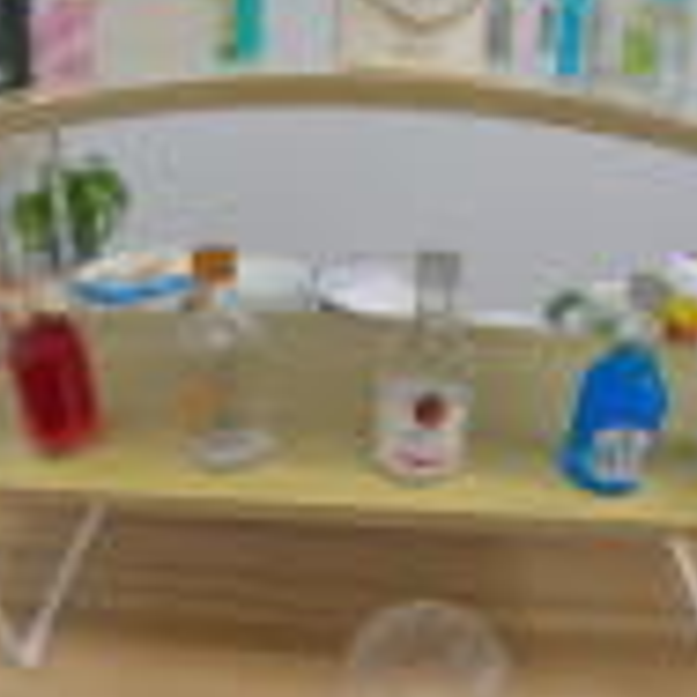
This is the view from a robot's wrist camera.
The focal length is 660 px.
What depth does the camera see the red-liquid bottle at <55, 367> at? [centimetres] Approx. 27.2 cm
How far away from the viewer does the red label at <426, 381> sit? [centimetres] Approx. 25.5 cm
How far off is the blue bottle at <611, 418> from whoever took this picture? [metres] Approx. 0.258 m
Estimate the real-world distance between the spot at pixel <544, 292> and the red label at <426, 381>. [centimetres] Approx. 202.8 cm
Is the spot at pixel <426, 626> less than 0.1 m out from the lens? No
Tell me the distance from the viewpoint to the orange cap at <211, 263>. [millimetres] Approx. 255 mm
